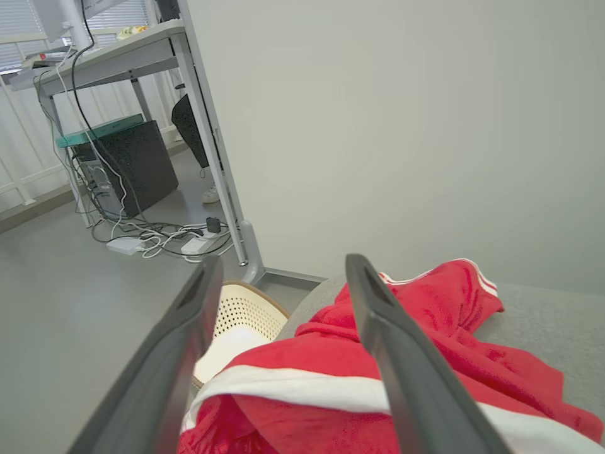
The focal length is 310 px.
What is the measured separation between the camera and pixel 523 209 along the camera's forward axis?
58.2cm

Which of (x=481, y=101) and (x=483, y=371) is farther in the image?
(x=481, y=101)

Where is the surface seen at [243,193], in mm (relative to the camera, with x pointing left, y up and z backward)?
(168, 94, -878)

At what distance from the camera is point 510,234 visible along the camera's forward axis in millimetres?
613

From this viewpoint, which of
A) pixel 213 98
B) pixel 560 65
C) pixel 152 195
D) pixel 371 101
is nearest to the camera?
pixel 560 65

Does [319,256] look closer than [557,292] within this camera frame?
No

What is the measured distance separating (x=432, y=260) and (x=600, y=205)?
1.010ft

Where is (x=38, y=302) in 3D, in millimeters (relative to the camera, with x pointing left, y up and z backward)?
(1053, -299, -1147)

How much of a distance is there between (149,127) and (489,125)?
1.824 metres

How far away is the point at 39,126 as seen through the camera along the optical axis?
81.01 inches

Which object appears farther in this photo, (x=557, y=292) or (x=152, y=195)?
(x=152, y=195)

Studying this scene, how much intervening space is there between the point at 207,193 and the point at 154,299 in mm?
860

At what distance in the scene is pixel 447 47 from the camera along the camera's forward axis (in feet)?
1.708

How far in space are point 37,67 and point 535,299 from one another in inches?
68.85

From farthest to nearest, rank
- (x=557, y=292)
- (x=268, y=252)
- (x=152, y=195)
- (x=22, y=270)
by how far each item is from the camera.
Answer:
(x=152, y=195) → (x=22, y=270) → (x=268, y=252) → (x=557, y=292)

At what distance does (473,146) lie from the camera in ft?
1.874

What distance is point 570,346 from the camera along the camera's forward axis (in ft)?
0.847

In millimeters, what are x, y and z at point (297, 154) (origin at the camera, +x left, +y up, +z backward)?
(11, 173, -739)

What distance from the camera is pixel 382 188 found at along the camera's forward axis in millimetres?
687

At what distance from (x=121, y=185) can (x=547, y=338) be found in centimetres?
176.4

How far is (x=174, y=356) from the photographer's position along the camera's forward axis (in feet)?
0.219

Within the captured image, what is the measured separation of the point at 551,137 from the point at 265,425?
61.2 centimetres

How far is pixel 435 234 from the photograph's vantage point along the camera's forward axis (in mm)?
683
